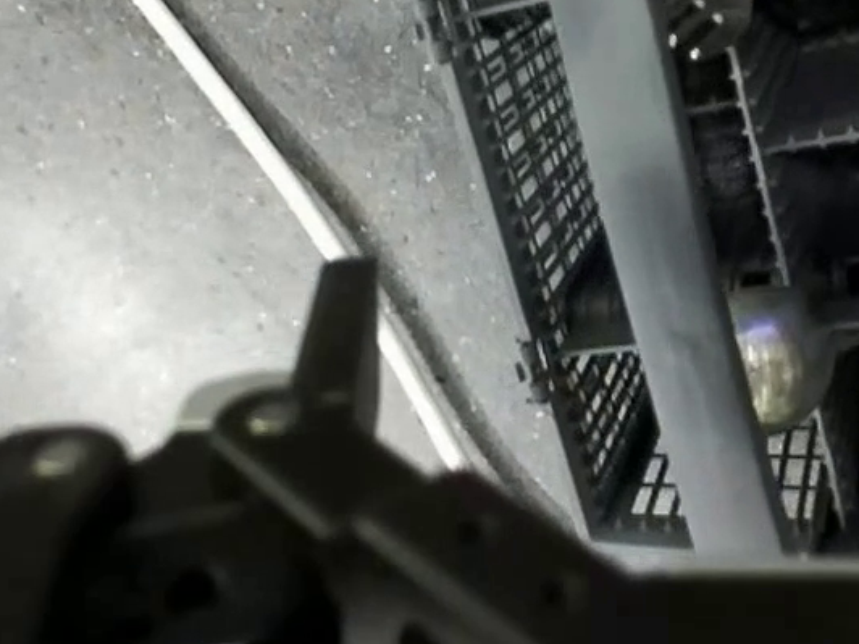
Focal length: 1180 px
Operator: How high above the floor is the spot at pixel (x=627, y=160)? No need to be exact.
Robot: 9 in
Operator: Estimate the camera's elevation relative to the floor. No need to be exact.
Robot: 16 in
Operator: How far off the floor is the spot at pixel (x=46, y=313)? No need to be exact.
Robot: 0 in
